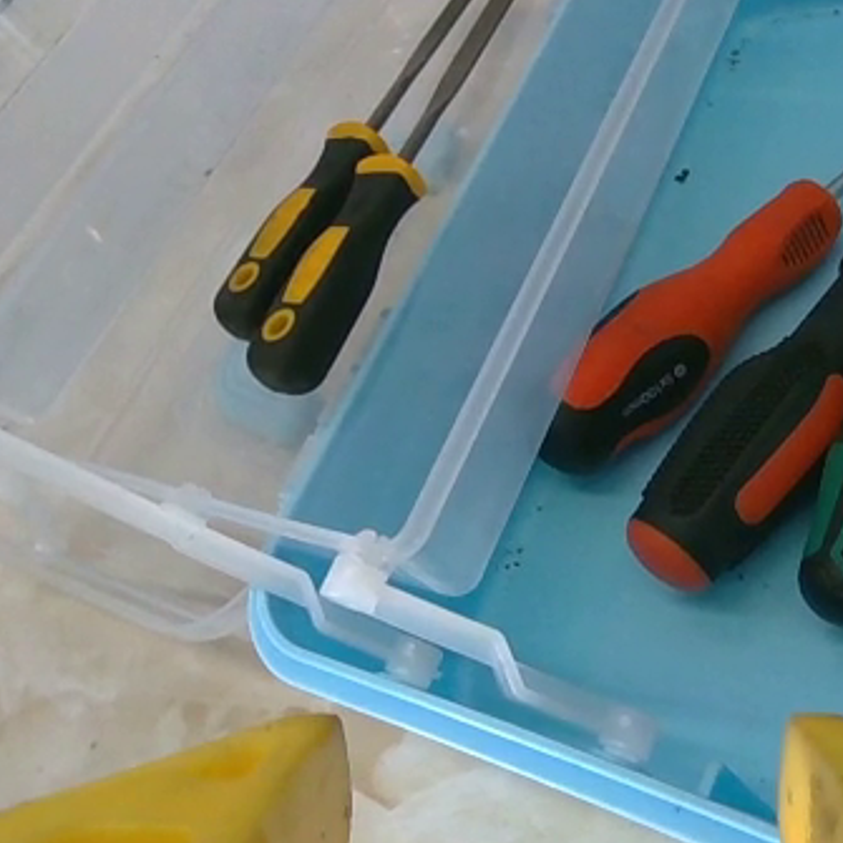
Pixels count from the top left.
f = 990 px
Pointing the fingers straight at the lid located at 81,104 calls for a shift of 112 millimeters left and 32 millimeters up.
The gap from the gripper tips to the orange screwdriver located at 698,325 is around 165 millimeters.
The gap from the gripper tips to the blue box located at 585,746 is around 66 millimeters.
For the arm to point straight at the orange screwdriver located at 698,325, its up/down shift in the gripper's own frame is 20 millimeters down.
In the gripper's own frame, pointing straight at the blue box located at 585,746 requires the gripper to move down.
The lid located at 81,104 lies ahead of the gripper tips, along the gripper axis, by 170 millimeters.
